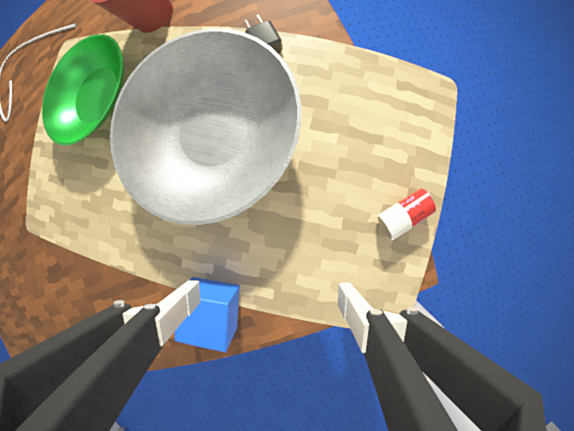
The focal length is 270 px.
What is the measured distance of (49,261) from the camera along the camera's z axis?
0.876 ft

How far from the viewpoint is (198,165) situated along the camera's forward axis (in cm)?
24.4

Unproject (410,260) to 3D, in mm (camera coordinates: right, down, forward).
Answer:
(122, 44, 248)

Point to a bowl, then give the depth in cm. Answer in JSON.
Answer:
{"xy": [205, 126], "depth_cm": 24.0}

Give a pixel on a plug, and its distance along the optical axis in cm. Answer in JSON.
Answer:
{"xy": [266, 33], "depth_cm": 20.9}

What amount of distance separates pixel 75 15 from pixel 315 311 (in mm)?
516

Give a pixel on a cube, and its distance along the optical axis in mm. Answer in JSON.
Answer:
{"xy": [211, 316], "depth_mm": 209}

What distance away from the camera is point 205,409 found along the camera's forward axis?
3.665 feet

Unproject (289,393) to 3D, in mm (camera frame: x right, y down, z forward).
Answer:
(15, 825, 1084)

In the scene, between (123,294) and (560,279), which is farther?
(560,279)

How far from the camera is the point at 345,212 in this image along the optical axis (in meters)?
0.246

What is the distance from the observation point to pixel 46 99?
0.701 ft

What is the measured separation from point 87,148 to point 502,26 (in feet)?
5.843

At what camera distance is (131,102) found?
20.6cm

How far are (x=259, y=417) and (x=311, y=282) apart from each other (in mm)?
1289

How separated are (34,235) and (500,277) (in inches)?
62.06

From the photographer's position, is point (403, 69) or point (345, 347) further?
point (345, 347)

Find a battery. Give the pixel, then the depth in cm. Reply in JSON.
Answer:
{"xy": [406, 213], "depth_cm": 21.9}

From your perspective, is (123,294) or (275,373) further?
(275,373)

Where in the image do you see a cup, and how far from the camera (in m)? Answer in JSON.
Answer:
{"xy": [134, 5], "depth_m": 0.177}

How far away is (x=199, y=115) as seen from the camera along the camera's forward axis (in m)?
0.240

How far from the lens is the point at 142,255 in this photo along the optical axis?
10.17 inches
